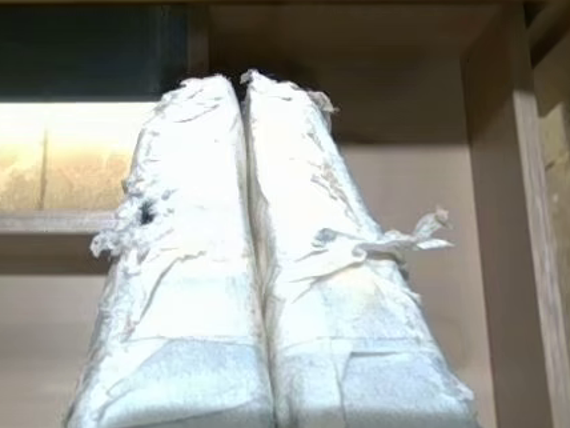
- Give the depth of pixel (374, 155) relative to the camera.
A) 121.8 inches
B) 32.5 inches
C) 63.0 inches
- B) 32.5 inches
- Give an estimate of the distance between pixel (374, 78) and pixel (512, 335).
A) 113.3 inches
B) 10.7 inches
C) 23.5 inches
D) 51.6 inches
- B) 10.7 inches
- Tell me if pixel (512, 335) is beyond 10 inches from the camera.
A) Yes
B) No
- A) Yes
- distance camera pixel (442, 16)
A) 29.8 inches
B) 64.9 inches
- A) 29.8 inches
